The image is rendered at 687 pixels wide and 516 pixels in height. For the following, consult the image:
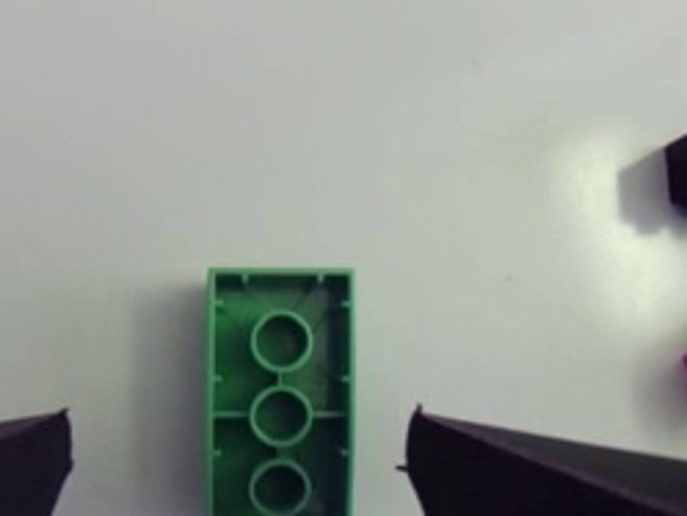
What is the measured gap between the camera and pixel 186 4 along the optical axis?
16.2 centimetres

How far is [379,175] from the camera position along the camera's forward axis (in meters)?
0.16

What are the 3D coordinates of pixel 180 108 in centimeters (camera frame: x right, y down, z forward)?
(-4.2, -3.9, 15.7)

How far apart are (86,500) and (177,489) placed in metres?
0.02

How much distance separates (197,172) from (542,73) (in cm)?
10.5

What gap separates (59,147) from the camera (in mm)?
151

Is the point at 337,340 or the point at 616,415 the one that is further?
the point at 616,415

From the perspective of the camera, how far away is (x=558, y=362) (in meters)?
0.16

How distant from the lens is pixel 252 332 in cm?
13.0

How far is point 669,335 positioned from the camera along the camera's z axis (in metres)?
0.17

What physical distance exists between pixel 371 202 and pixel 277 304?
4.2 centimetres

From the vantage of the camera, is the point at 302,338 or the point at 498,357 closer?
the point at 302,338

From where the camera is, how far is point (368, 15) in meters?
0.17

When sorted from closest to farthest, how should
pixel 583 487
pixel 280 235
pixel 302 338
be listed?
pixel 583 487 < pixel 302 338 < pixel 280 235

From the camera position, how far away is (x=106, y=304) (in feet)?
0.48

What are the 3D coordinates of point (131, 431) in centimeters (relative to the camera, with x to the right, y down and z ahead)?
(-5.1, 4.3, 14.3)

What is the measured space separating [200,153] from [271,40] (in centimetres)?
3.8

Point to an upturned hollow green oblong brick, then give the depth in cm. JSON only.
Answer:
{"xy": [280, 415], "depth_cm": 12.9}
